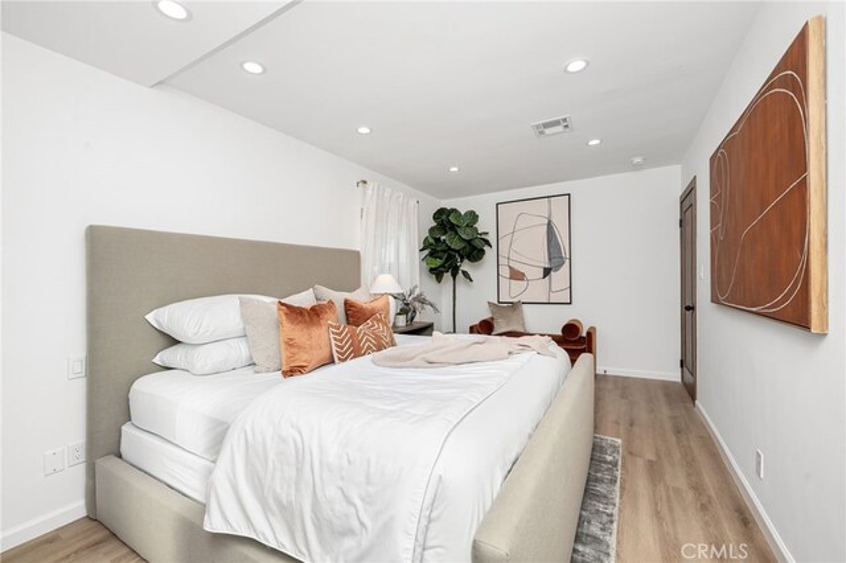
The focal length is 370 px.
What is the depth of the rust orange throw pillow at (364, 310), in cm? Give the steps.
Opposite edges: (344, 312), (390, 309)
Actual size ≈ 33.9 cm
Size in the image = √((390 − 344)² + (312 − 309)²) = 46 px
Distance from the camera = focal length × actual size ÷ size in the image = 370 × 33.9 ÷ 46 = 272.7 cm
